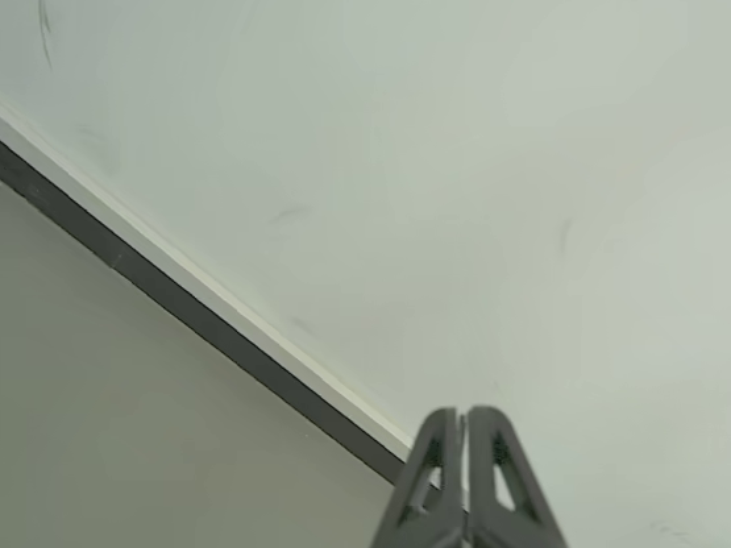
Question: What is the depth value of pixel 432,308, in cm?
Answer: Around 65.8 centimeters

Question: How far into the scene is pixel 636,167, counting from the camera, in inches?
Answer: Around 21.5 inches

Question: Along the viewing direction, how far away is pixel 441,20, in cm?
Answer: Around 54.8 centimeters

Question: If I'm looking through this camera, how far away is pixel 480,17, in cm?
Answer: Around 53.9 centimeters

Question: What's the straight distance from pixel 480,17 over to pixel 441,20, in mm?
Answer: Around 31 millimeters

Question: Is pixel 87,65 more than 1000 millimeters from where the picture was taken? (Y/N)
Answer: N

